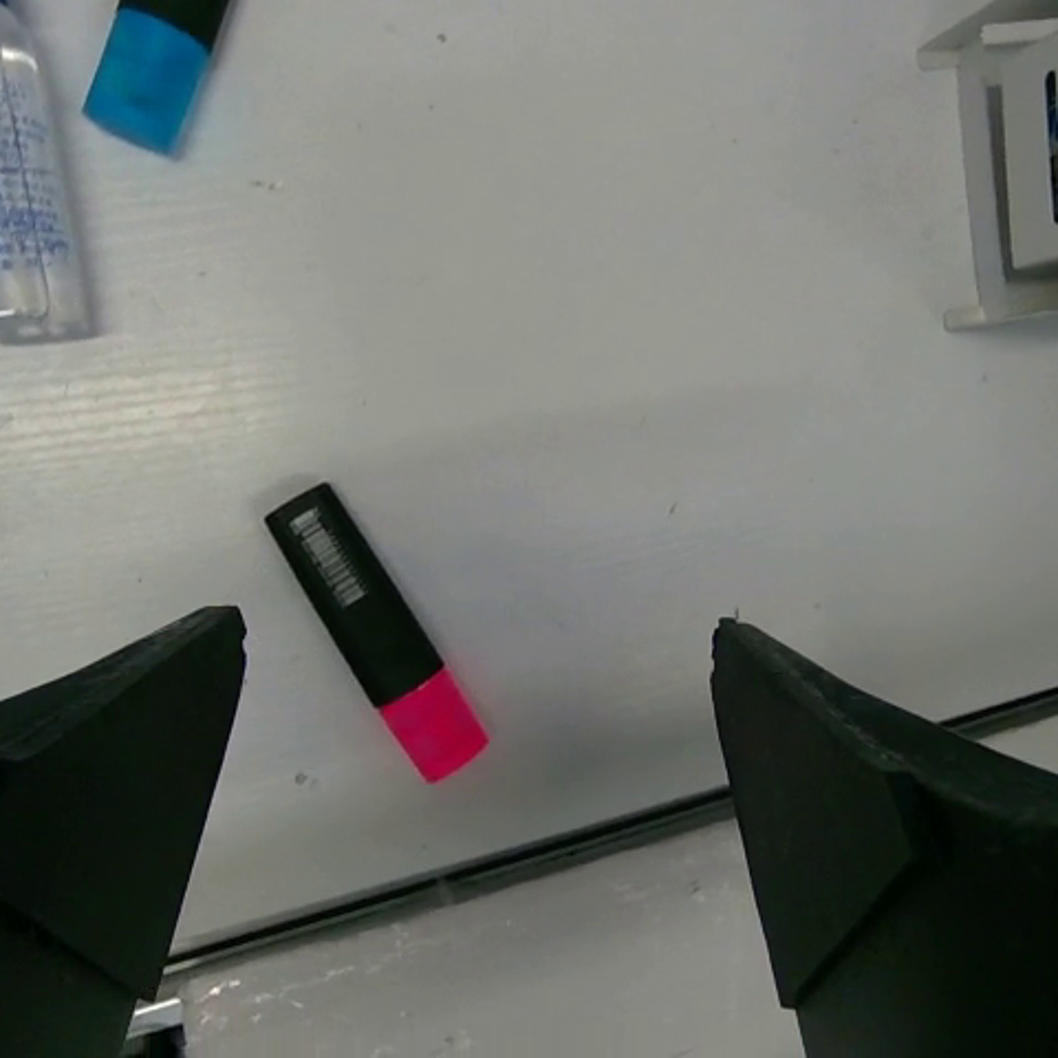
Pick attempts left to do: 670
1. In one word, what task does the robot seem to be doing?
Grasping
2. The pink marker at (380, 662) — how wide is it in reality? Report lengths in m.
around 0.025 meters
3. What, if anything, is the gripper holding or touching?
The gripper isn't holding anything.
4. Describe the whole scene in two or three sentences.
Two dark gripper fingers reach in over a pale surface, with a black and pink highlighter lying near them. A similar black and blue item and a clear bottle with blue print are partly visible at the upper left, and a whitish object is cut off at the upper right. A dark strip runs across the lower part of the view.
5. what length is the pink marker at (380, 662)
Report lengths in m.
around 0.104 meters
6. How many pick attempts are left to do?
670 pick attempts
